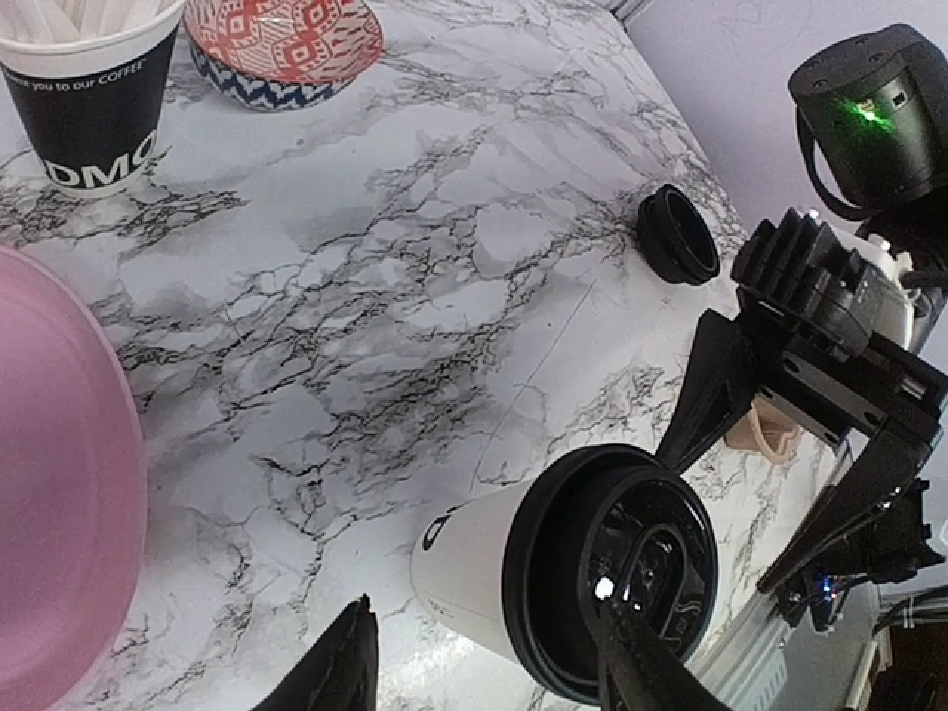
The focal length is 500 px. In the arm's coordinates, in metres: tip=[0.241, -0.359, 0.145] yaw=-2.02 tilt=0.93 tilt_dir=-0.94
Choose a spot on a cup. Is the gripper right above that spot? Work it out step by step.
Cup: pixel (476, 572)
Where the gripper would land: (325, 577)
Error right in the image ≈ 0.027 m
Error up in the image ≈ 0.008 m
Image right, in the arm's axes = (cos(yaw), sin(yaw)) = (cos(-2.02), sin(-2.02)) = (-0.434, -0.901)
Image up, in the arm's axes = (-sin(yaw), cos(yaw)) = (0.901, -0.434)
Move = error right × image right + error up × image up = 0.027 × (-0.434, -0.901) + 0.008 × (0.901, -0.434) = (-0.005, -0.028) m
Goal = tip + move = (0.241, -0.359) + (-0.005, -0.028) = (0.236, -0.387) m
Length of the move = √((-0.005)² + (-0.028)²) = 0.028 m
Lined up (within 0.02 m)? 0.028 ≥ 0.02, so no
